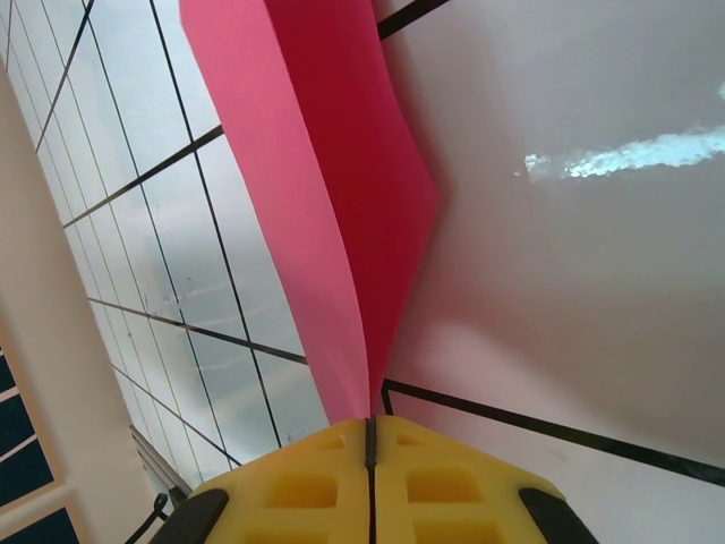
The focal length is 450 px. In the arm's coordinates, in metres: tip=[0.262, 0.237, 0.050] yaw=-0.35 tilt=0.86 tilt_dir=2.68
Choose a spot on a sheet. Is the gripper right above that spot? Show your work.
Sheet: pixel (329, 171)
Going straight down, the gripper lands at: (482, 370)
Error right in the picture ≈ -0.034 m
Error up in the picture ≈ 0.049 m
Picture right, in the arm's axes = (cos(yaw), sin(yaw)) = (cos(-0.35), sin(-0.35)) = (0.939, -0.343)
Picture up, in the arm's axes = (-sin(yaw), cos(yaw)) = (0.343, 0.939)
Move = error right × picture right + error up × picture up = -0.034 × (0.939, -0.343) + 0.049 × (0.343, 0.939) = (-0.015, 0.058) m
Target = tip + move = (0.262, 0.237) + (-0.015, 0.058) = (0.247, 0.295) m
Length of the move = √((-0.015)² + 0.058²) = 0.060 m
Lined up (within 0.02 m)? 0.060 ≥ 0.02, so no
